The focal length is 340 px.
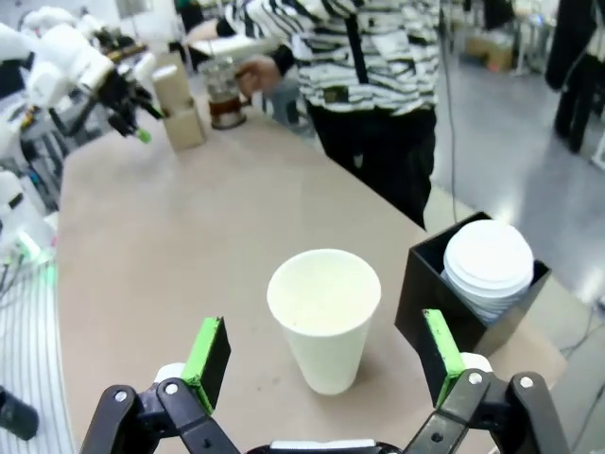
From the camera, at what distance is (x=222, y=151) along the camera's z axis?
2.547 feet

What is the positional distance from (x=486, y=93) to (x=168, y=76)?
136.63 inches

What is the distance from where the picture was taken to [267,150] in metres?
0.755

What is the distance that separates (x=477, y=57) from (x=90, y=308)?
5.180 meters

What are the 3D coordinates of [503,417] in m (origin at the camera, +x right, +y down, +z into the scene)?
(0.063, 0.058, 0.085)

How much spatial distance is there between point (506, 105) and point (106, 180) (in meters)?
3.516

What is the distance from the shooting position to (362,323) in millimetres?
249

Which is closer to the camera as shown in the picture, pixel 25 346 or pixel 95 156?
pixel 25 346

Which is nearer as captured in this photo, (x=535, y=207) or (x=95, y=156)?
(x=95, y=156)

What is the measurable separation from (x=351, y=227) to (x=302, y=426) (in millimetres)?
319

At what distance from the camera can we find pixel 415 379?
1.197 feet

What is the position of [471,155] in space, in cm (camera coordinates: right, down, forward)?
(121.9, -57.1, 224.8)

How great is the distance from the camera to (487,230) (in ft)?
1.030

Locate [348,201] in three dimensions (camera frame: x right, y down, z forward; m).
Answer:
(0.080, -0.057, 0.602)

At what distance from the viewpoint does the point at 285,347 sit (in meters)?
0.414

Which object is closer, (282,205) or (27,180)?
(282,205)

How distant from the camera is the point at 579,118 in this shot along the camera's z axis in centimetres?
206.0

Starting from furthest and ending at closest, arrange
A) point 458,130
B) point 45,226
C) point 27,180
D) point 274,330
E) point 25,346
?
point 458,130 → point 27,180 → point 45,226 → point 25,346 → point 274,330

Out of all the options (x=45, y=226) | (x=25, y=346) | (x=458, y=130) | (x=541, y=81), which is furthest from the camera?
(x=541, y=81)

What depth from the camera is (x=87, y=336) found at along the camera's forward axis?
442 millimetres

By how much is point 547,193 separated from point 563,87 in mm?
1102

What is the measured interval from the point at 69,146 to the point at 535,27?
5509 mm

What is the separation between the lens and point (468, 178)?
2.057 m
